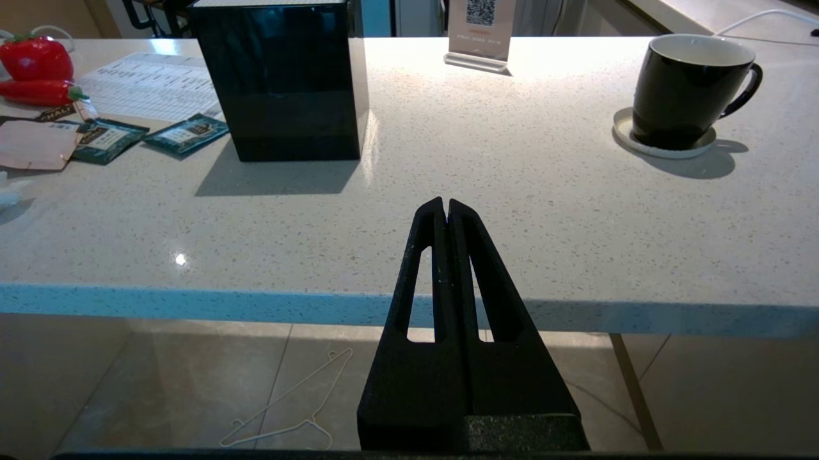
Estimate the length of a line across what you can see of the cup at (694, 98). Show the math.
Actual size ≈ 11.7 cm
Opposite edges: (685, 148), (707, 36)
Apparent size = √((707 - 685)² + (148 - 36)²) = 114 px
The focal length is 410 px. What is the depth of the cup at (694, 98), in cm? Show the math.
Distance from the camera = focal length × actual size / apparent size = 410 × 11.7 / 114 = 42.1 cm
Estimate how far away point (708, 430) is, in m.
0.818
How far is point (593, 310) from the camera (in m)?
0.317
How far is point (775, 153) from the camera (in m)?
0.443
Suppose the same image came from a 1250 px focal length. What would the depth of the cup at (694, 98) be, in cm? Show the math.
Distance from the camera = focal length × actual size / apparent size = 1250 × 11.7 / 114 = 128.3 cm
